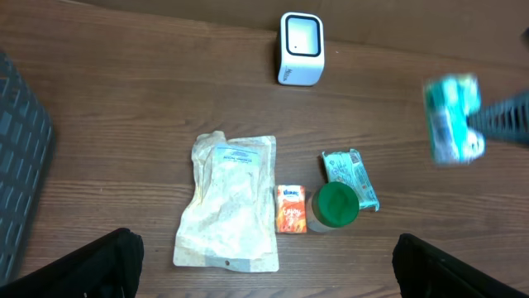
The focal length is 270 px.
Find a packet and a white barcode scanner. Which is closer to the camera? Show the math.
Packet: pixel (291, 218), depth ≈ 43.1 cm
White barcode scanner: pixel (300, 55), depth ≈ 52.2 cm
Comparison: 43.1 < 52.2
Closer to the camera: packet
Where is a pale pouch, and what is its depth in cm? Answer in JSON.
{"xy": [226, 232], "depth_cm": 40.6}
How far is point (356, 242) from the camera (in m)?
0.466
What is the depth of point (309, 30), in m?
0.533
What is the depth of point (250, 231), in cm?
41.7
